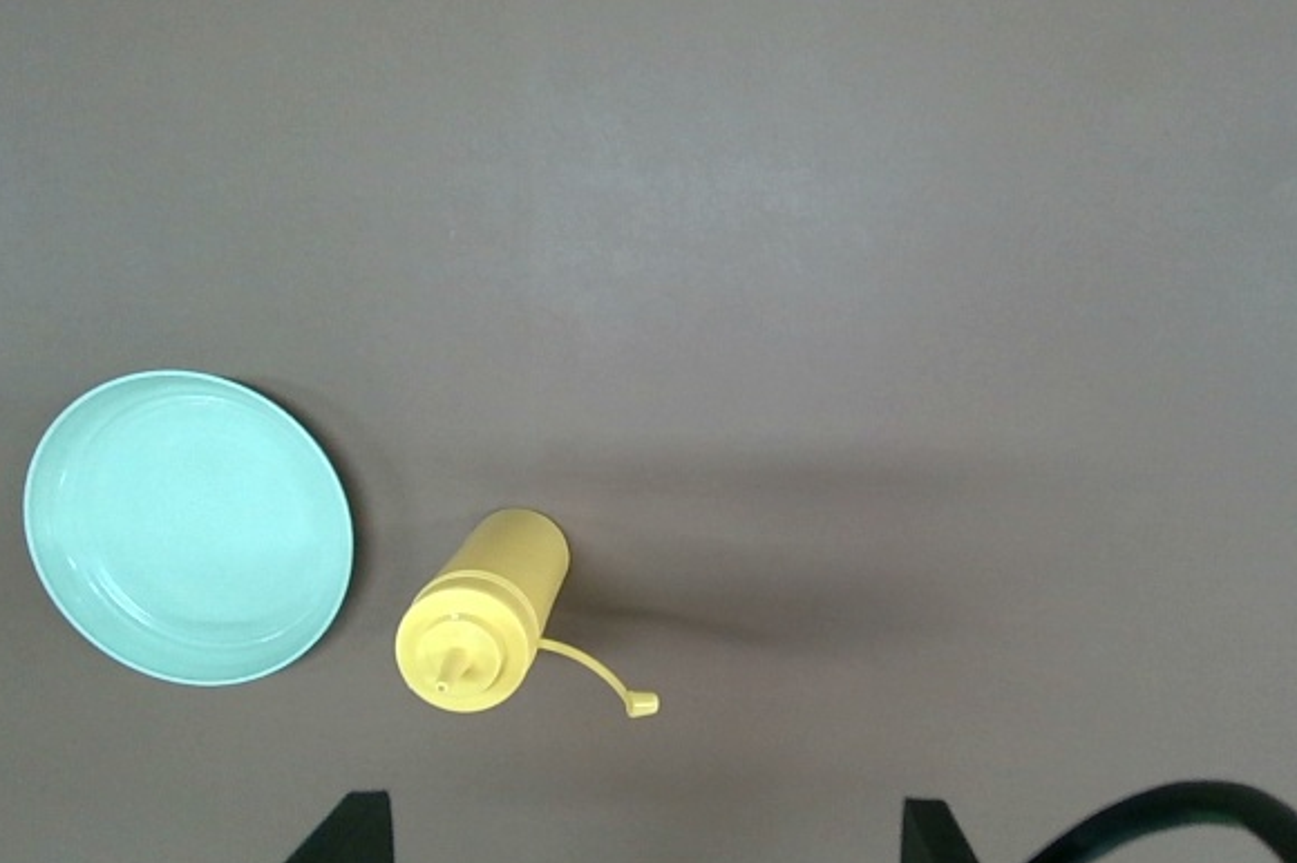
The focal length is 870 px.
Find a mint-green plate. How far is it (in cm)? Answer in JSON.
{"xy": [186, 515], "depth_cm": 54.4}
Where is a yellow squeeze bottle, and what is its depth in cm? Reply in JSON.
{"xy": [470, 638], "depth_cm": 39.0}
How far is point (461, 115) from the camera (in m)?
0.50
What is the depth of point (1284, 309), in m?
0.53
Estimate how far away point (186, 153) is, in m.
0.50
